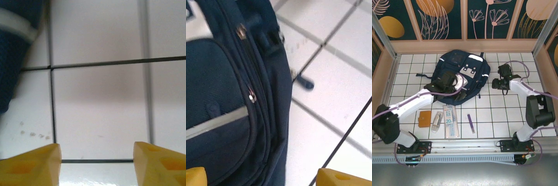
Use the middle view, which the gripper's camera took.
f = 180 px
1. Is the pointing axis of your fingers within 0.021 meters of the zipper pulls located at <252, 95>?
Yes
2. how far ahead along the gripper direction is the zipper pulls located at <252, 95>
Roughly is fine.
11 centimeters
